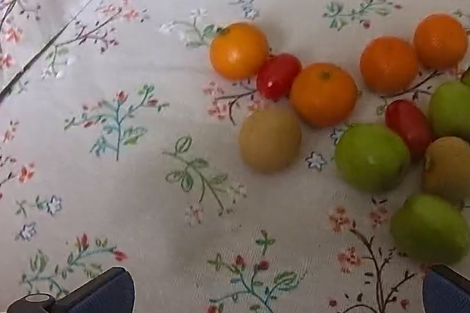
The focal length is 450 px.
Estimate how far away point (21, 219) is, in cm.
19.5
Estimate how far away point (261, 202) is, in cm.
20.1
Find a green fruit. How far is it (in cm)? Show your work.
Pixel: (373, 158)
Opposite edges: (341, 137), (401, 178)
Size in the image = √((401 - 341)² + (178 - 137)²) = 73 px
Physical size ≈ 3.2 cm
Distance = focal length · physical size / size in the image = 450 · 3.2 / 73 = 19.7 cm
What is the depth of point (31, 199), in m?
0.20
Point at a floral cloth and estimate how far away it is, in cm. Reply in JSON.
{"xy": [71, 142], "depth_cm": 21.8}
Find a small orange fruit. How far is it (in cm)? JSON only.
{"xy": [439, 40], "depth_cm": 22.5}
